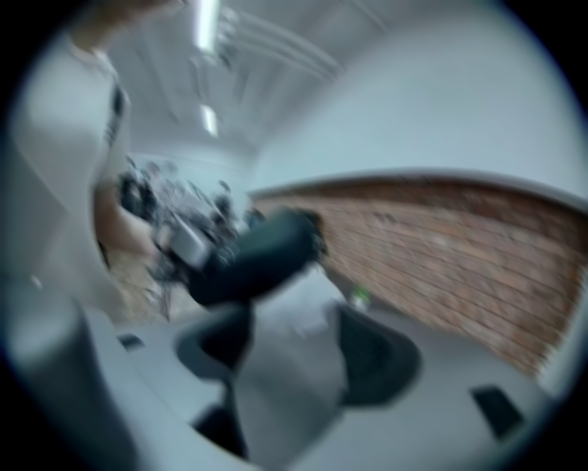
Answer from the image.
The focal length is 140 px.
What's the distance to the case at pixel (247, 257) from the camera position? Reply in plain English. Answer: That's 3.9in.
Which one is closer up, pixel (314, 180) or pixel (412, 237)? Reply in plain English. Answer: Pixel (412, 237) is nearer the lens.
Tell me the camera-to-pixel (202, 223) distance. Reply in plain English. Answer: Its depth is about 7.3in.
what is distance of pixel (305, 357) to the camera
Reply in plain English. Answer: Close to 11.5in.
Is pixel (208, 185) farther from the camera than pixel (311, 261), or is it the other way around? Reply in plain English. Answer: Pixel (208, 185) is farther.
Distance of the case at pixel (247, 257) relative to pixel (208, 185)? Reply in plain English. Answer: About 190.4in.
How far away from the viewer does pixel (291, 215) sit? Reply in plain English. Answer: Estimated at 4.5in.
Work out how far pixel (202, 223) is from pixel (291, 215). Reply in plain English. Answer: 6.2in
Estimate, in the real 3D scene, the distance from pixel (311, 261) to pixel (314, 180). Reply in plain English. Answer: That's roughly 45.1in.
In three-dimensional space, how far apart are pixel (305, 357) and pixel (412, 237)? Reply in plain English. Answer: roughly 27.4in
